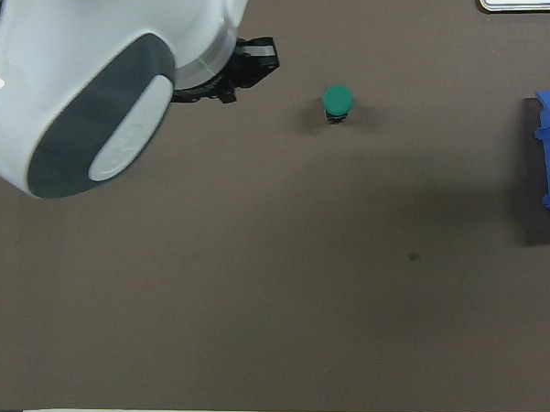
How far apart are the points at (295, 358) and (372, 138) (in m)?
0.307
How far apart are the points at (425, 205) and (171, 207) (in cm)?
34.2
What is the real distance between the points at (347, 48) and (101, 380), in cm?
54.7
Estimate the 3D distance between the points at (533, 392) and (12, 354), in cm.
68.0
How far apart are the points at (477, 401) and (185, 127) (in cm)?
52.7
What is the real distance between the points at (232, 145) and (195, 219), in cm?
11.1
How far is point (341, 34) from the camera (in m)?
0.865
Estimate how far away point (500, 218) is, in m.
0.844
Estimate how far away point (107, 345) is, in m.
0.820
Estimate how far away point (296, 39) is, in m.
0.870
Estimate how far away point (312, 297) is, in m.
0.837
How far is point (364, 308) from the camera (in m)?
0.832
